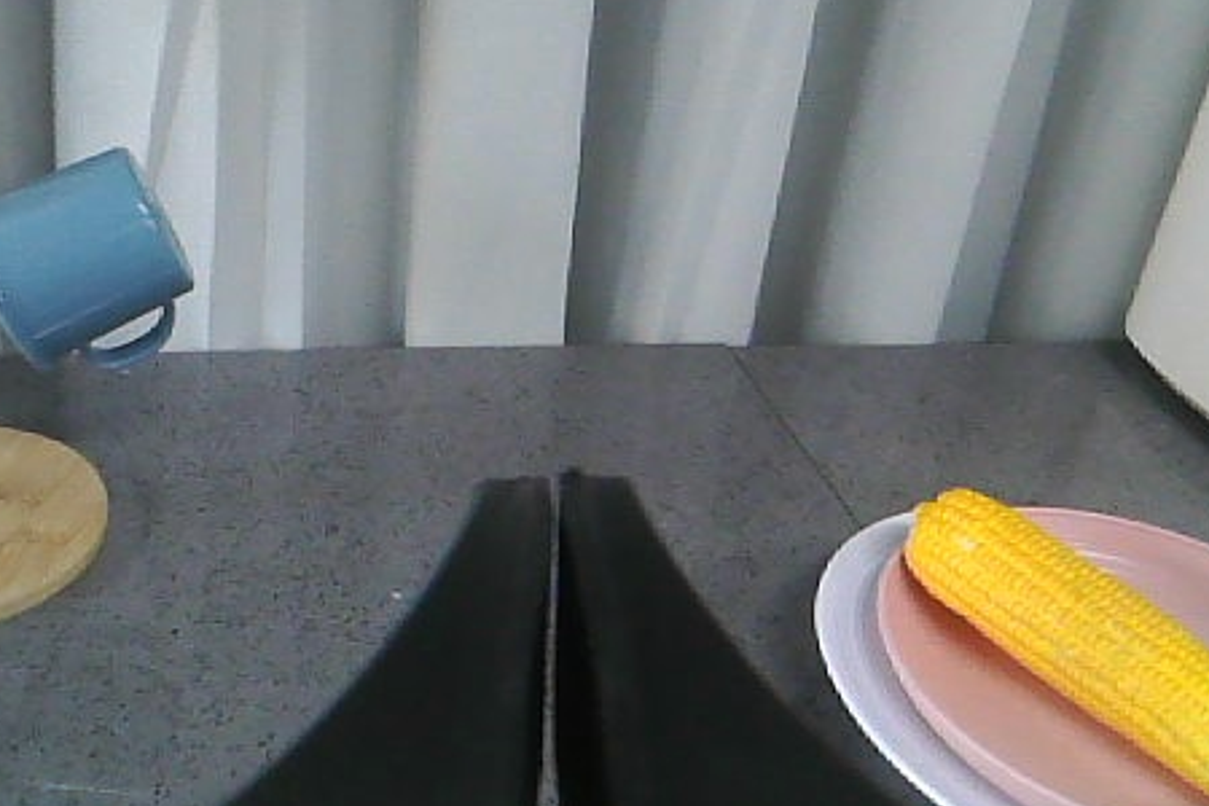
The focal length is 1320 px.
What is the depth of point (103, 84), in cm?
64.6
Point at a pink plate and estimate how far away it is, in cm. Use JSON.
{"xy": [1022, 734], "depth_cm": 50.7}
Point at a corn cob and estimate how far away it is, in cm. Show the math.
Pixel: (1046, 605)
Edges: (1102, 722), (1174, 618)
Span in the image = sqrt((1174 - 1102)^2 + (722 - 618)^2) = 126 px
Actual span ≈ 4.8 cm
Depth = focal length * actual span / span in the image = 1320 * 4.8 / 126 = 50.3 cm
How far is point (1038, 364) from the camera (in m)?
0.856
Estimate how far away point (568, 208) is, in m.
0.737
